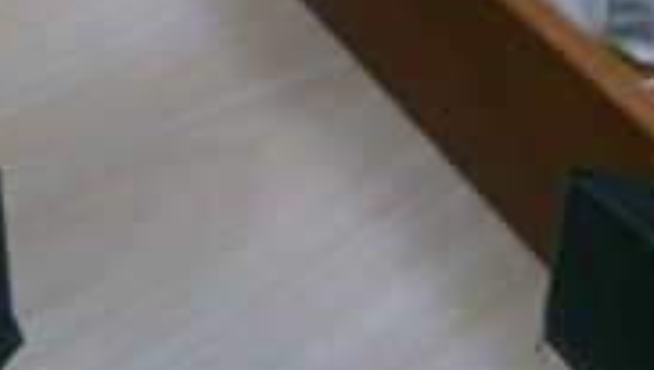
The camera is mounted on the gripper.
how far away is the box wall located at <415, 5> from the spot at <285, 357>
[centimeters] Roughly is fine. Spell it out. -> eight centimetres
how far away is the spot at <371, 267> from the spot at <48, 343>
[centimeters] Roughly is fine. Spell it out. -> seven centimetres
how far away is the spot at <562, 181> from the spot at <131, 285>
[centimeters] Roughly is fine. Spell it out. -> nine centimetres
